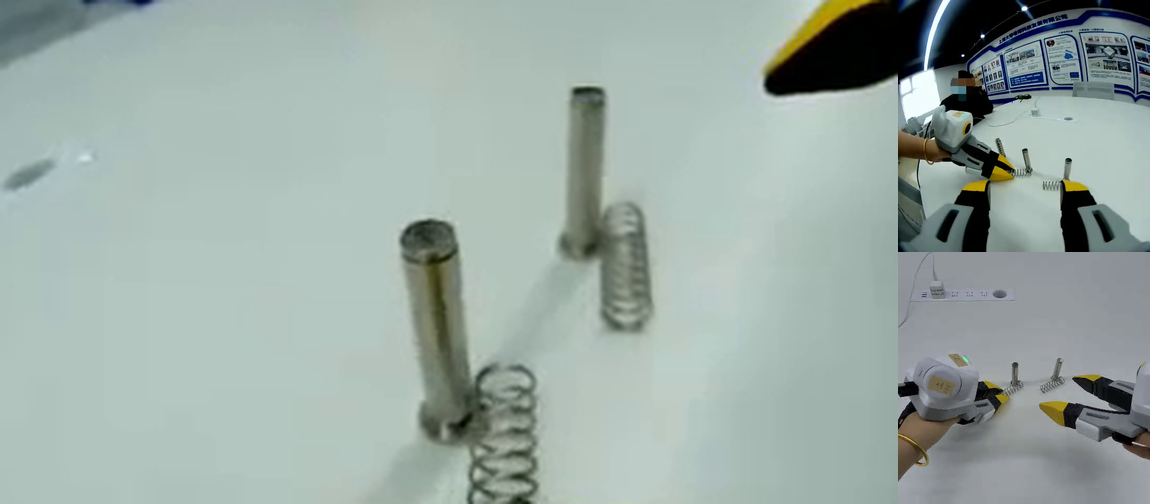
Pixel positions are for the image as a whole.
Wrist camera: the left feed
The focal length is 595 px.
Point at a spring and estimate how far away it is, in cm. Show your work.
Location: (505, 435)
Edge pixels: (469, 468), (540, 472)
Size in the image = √((540 - 469)² + (472 - 468)²) = 71 px
Actual size ≈ 1.7 cm
Distance = focal length × actual size / size in the image = 595 × 1.7 / 71 = 14.2 cm
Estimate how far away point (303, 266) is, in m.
0.21
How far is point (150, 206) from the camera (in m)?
0.25
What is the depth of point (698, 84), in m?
0.35
